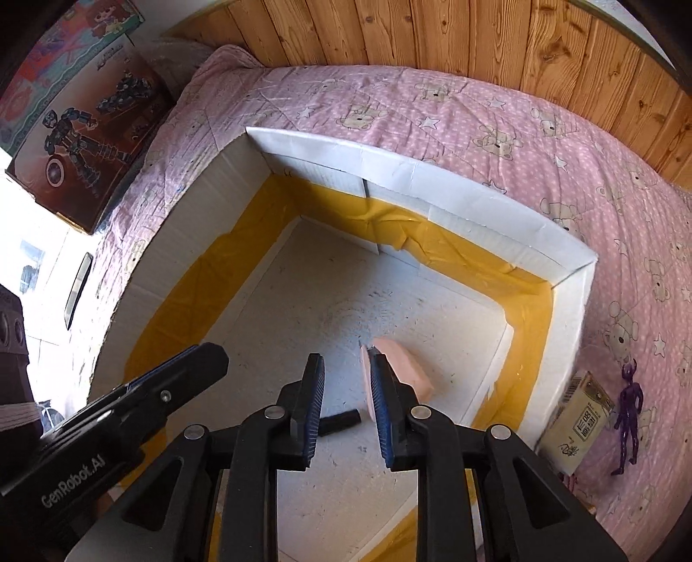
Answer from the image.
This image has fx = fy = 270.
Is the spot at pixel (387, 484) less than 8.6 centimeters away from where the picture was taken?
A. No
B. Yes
A.

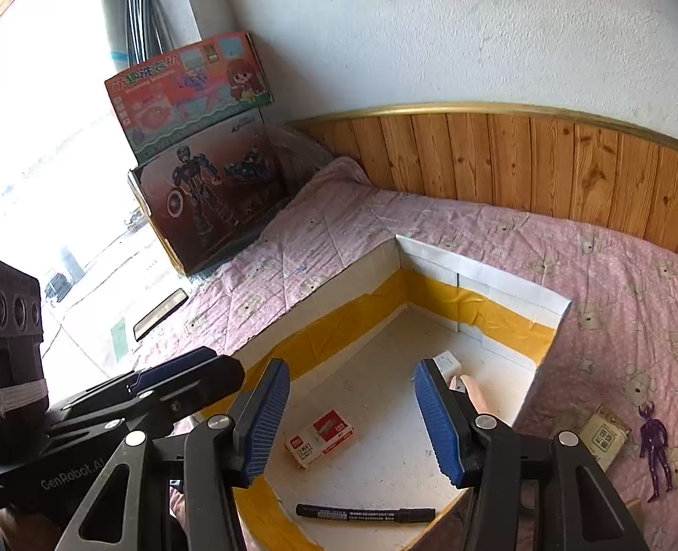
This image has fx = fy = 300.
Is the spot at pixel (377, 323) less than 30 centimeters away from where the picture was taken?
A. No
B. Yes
A.

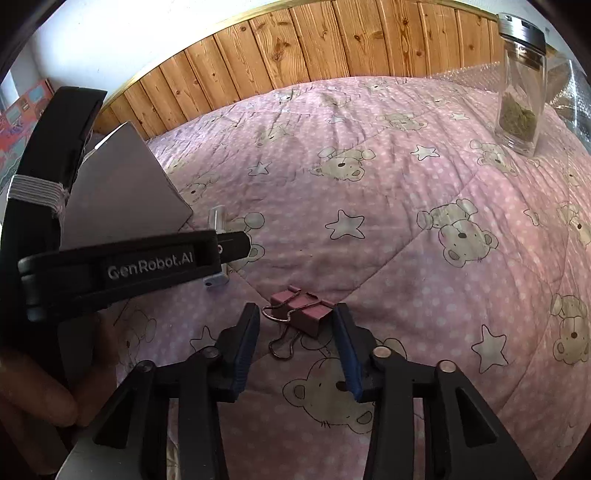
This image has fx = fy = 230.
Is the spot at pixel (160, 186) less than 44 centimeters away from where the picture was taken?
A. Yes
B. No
A.

